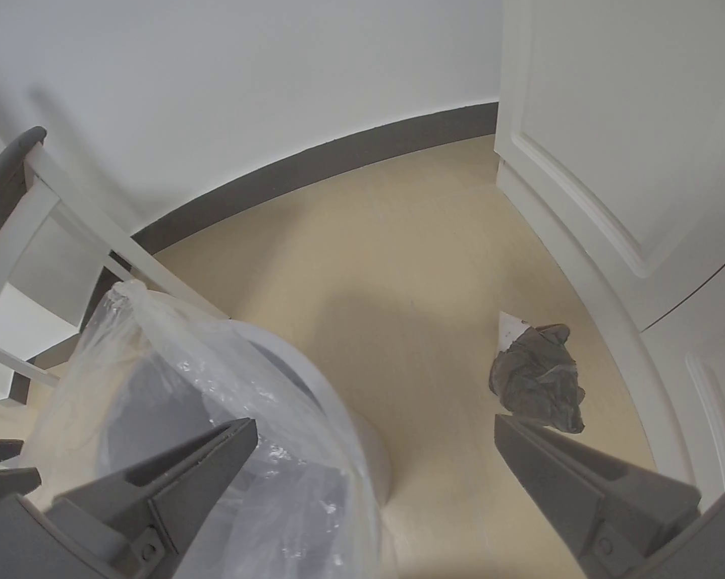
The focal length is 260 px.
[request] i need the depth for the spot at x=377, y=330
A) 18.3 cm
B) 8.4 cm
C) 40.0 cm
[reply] C)
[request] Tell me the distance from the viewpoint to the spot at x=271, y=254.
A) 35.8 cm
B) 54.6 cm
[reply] B)
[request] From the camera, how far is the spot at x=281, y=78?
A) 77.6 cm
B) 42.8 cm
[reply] B)
